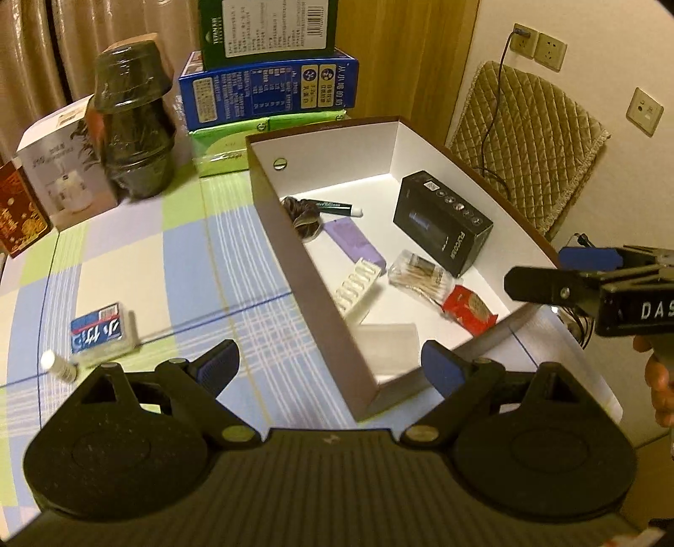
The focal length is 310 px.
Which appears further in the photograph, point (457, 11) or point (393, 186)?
point (457, 11)

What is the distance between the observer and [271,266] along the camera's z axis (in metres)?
0.393

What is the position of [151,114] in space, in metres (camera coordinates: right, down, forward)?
(-0.272, -0.233, 0.379)

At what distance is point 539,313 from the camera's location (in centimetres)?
36.2

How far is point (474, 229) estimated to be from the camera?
1.102 ft

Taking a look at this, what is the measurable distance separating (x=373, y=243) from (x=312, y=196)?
0.128 m

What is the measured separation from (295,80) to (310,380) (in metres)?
0.421

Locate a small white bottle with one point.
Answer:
[59,366]

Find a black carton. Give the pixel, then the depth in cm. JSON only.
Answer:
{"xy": [442, 223], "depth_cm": 36.9}

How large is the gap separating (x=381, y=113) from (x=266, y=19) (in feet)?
1.711

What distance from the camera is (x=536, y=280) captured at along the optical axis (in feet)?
0.445

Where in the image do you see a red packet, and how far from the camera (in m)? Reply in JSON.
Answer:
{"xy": [469, 314], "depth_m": 0.328}

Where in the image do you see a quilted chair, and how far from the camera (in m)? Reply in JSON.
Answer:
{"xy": [526, 143], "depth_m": 0.668}

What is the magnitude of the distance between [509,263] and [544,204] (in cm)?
50.0

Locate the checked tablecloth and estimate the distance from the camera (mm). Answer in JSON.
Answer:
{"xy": [168, 261], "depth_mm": 386}

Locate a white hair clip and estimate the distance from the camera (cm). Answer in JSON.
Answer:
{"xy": [356, 290], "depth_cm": 31.9}

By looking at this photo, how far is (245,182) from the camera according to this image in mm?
500

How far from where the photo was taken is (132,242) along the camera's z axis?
402mm

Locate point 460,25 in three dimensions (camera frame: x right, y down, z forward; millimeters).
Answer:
(377, -708, 654)

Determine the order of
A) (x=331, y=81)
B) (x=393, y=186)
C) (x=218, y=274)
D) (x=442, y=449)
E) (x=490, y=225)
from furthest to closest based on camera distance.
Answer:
(x=393, y=186) → (x=331, y=81) → (x=218, y=274) → (x=490, y=225) → (x=442, y=449)

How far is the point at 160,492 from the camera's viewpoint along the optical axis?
3.9 centimetres

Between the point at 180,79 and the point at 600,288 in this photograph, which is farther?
the point at 180,79

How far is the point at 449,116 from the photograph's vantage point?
3.037 feet
